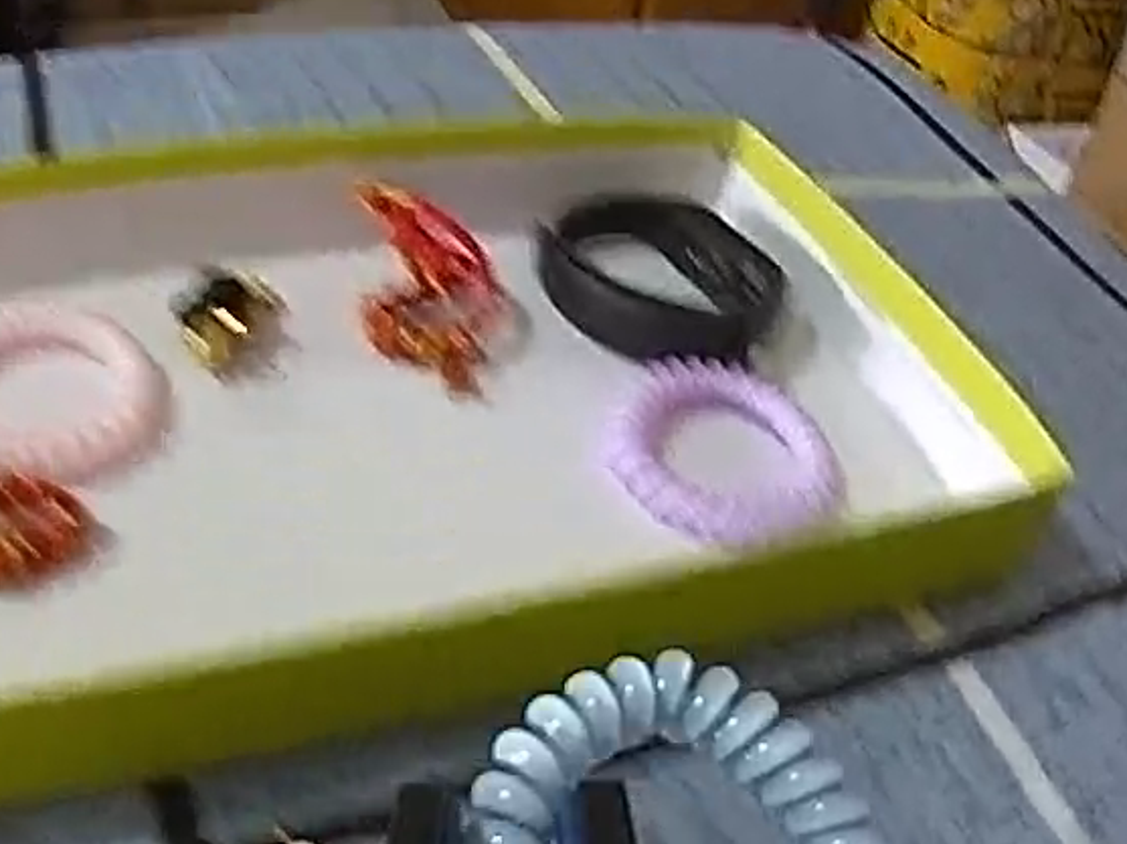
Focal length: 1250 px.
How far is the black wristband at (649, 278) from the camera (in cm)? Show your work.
Actual size ≈ 6.3 cm
Edge pixels: (541, 278), (786, 278)
Size in the image = 786 − 541 = 245 px
Depth = focal length × actual size ÷ size in the image = 1250 × 6.3 ÷ 245 = 32.1 cm
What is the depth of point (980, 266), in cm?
36.7
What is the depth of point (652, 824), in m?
0.208
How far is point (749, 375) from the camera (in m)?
0.292
